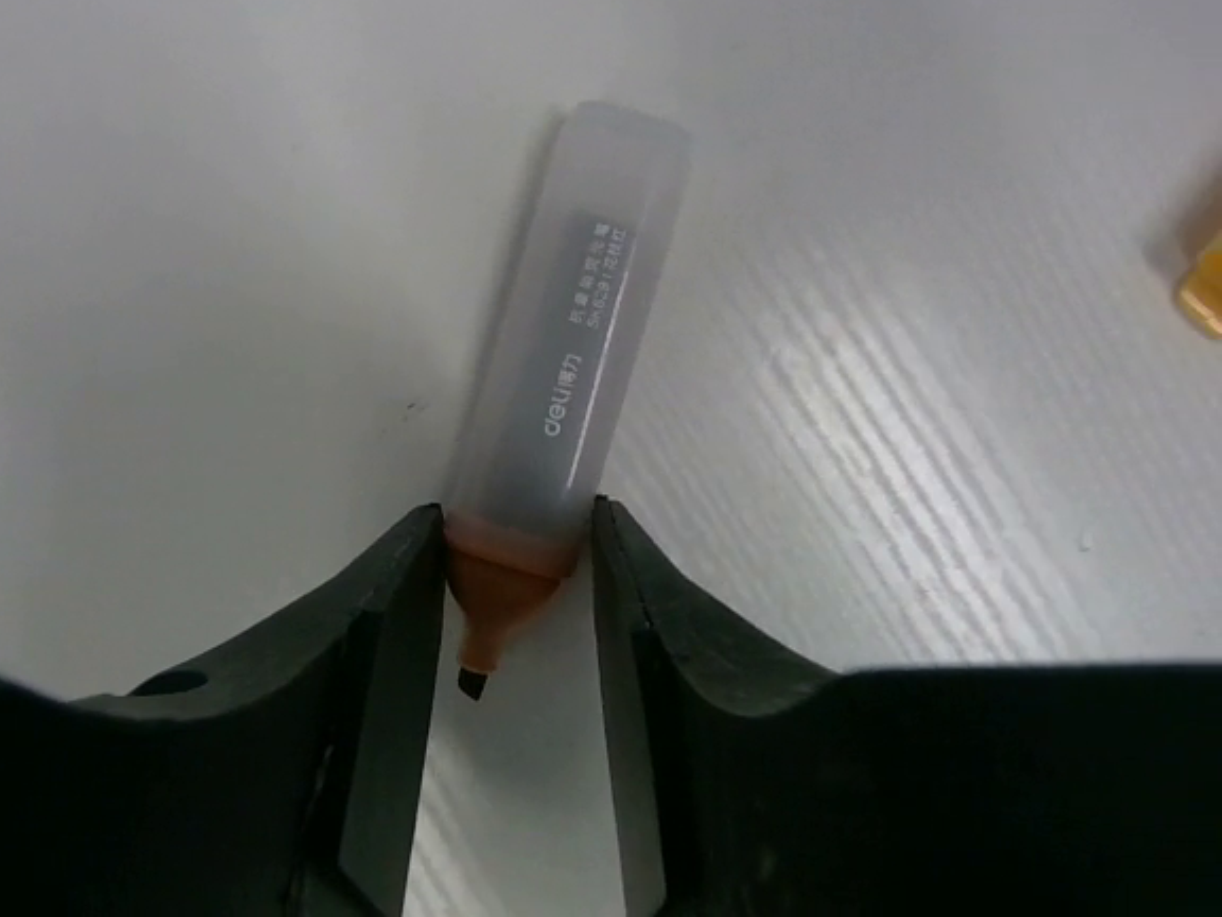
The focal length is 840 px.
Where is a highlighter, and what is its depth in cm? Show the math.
Position in the image: (582, 289)
Edges: (465, 692), (633, 111)
Apparent span = sqrt((633 - 465)^2 + (692 - 111)^2) = 605 px
Real span: about 10.5 cm
Distance = focal length * real span / apparent span = 840 * 10.5 / 605 = 14.6 cm
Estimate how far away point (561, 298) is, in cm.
14.3
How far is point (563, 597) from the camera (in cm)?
14.9
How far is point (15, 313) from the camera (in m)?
0.15
